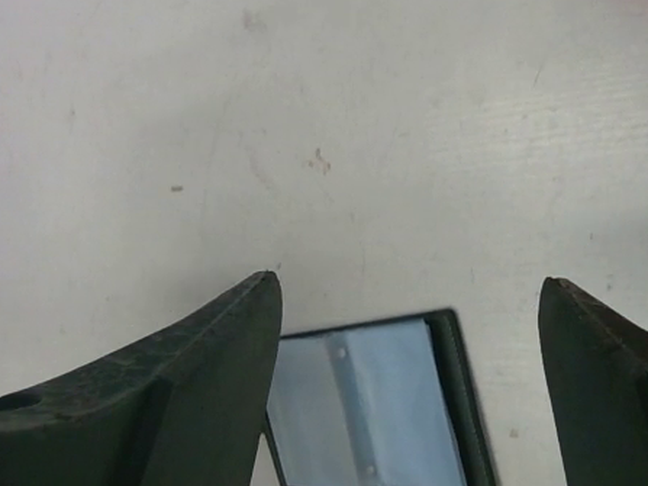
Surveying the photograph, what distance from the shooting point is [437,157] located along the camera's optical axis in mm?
328

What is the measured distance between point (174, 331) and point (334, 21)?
28.1cm

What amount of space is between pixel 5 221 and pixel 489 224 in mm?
453

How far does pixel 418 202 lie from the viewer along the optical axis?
0.339 m

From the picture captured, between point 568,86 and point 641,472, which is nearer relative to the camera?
point 641,472

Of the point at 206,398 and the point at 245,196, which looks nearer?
the point at 206,398

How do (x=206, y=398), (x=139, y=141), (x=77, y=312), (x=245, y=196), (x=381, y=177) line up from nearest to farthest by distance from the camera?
(x=206, y=398)
(x=381, y=177)
(x=245, y=196)
(x=139, y=141)
(x=77, y=312)

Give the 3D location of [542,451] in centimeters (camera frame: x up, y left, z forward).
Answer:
(-10.8, -11.3, 31.7)

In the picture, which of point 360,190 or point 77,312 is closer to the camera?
point 360,190

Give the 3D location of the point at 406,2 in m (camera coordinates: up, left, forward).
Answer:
(0.127, -0.044, 0.323)

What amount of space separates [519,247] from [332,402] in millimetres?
151

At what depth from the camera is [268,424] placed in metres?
0.426

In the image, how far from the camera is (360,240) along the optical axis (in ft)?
1.201

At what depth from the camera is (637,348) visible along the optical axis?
0.299ft

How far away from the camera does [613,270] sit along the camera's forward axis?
0.921 feet

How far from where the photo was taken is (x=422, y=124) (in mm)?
329

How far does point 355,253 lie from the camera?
0.370 m

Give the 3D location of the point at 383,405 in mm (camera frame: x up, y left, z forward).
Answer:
(-93, -35, 364)

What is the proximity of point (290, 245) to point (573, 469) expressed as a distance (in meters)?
0.294

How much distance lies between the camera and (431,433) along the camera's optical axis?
34.2 cm

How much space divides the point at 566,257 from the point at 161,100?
29.4 centimetres

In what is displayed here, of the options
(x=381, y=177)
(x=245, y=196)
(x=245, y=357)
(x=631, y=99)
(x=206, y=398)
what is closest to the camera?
(x=206, y=398)

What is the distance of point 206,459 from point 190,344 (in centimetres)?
1.8
